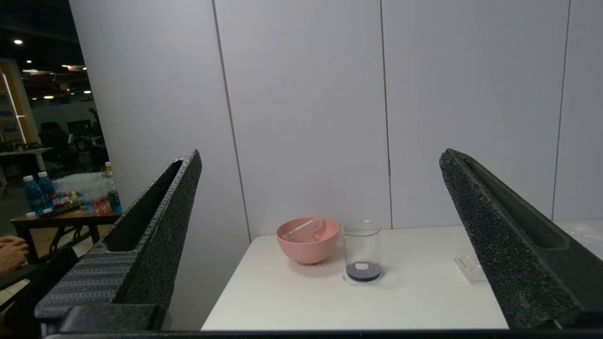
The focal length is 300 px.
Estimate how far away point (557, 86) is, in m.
0.685
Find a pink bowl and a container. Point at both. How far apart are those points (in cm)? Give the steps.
Pink bowl: pixel (306, 253), depth ~ 66.1 cm
Container: pixel (361, 233), depth ~ 64.8 cm
Difference in the image plane ~ 12.4 cm
Depth difference = 66.1 - 64.8 = 1.3 cm
Distance = sqrt(difference in the image plane**2 + depth difference**2) = sqrt(12.4**2 + 1.3**2) = 12.5 cm
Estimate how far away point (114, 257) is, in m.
0.071
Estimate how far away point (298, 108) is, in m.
0.775
